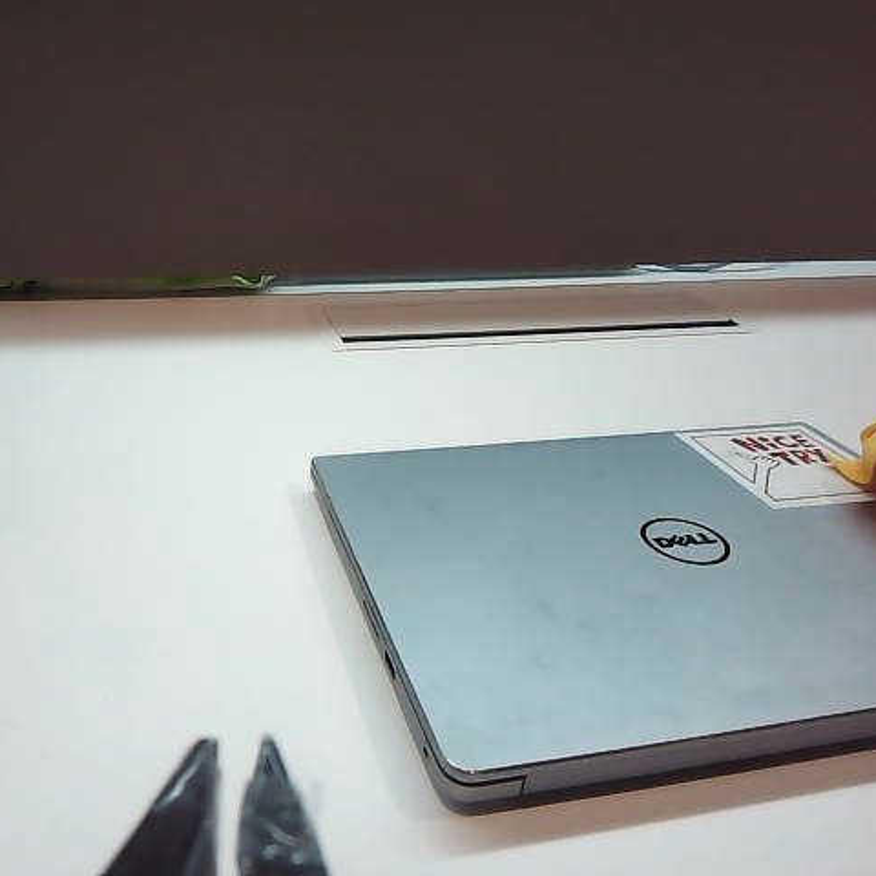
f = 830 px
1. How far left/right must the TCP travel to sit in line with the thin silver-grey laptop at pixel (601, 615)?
126 millimeters right
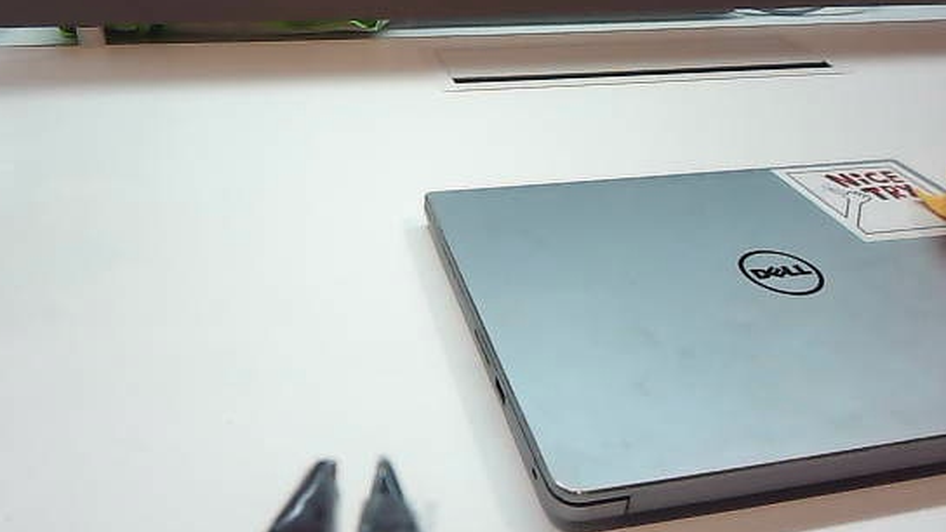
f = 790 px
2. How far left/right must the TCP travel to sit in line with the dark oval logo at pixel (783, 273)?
185 millimeters right
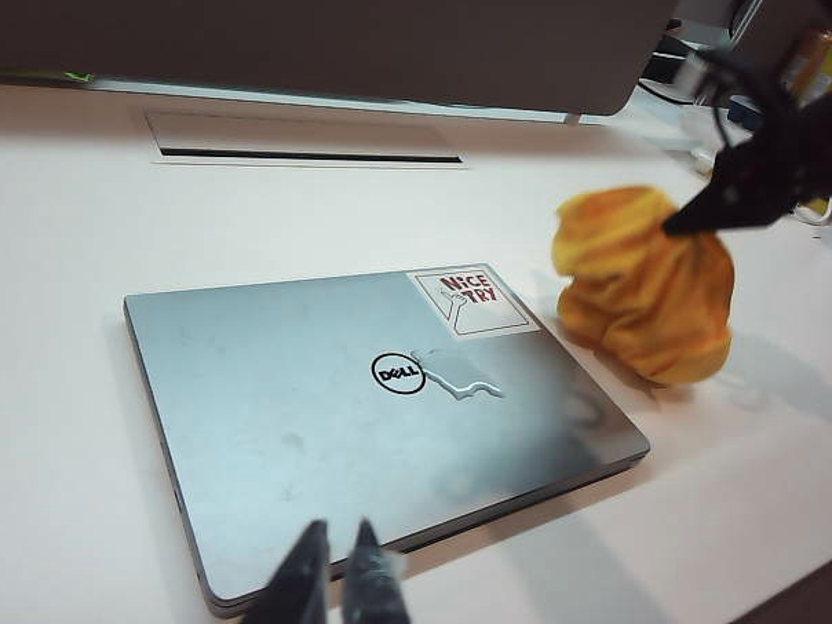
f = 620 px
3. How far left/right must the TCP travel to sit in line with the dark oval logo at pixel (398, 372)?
3 millimeters right
